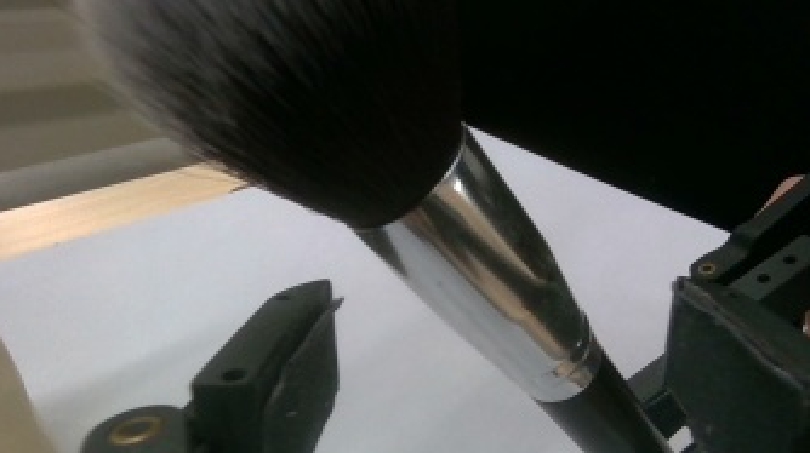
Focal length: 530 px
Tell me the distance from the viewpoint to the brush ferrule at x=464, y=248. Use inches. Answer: approximately 2.8 in
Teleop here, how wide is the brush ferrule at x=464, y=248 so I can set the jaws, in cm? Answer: approximately 1.9 cm
